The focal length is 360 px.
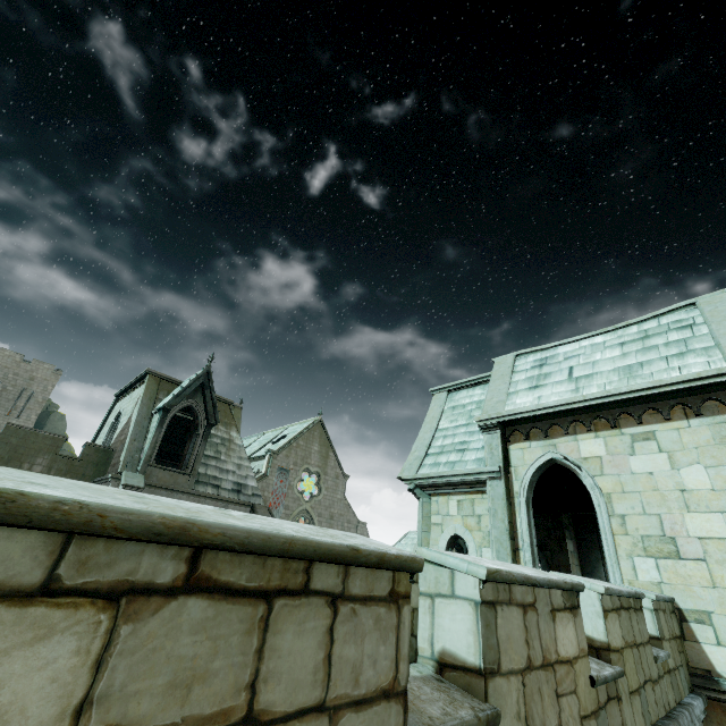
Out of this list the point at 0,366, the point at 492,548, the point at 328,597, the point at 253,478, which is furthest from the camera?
the point at 0,366

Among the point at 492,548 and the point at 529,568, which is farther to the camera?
the point at 492,548

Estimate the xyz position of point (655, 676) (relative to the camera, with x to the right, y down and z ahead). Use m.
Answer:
(4.14, 4.45, 5.14)

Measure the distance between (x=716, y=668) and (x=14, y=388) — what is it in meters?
60.8

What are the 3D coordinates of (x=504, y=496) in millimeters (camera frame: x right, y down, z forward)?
(4000, 3775, 10281)

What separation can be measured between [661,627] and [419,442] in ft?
28.2

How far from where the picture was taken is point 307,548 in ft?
5.50

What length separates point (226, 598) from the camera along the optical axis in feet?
4.65

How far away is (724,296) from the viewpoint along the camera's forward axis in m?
9.50

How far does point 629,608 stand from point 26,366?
6036 centimetres

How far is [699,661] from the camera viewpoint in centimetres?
688

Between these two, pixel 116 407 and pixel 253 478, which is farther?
pixel 116 407

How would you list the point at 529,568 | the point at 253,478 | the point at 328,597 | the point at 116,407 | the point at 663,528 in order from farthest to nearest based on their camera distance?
the point at 116,407 → the point at 253,478 → the point at 663,528 → the point at 529,568 → the point at 328,597

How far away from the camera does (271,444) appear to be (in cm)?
4528

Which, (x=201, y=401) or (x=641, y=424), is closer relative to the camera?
(x=641, y=424)

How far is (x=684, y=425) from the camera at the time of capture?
27.8 feet

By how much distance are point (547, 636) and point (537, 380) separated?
9266 millimetres

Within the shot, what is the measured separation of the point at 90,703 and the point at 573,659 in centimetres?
410

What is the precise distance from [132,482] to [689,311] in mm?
20957

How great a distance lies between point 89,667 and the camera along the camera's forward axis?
43.0 inches

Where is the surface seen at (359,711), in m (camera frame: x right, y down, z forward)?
(-0.02, 1.62, 1.69)

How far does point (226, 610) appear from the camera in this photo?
140 centimetres

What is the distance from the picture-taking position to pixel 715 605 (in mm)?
7027
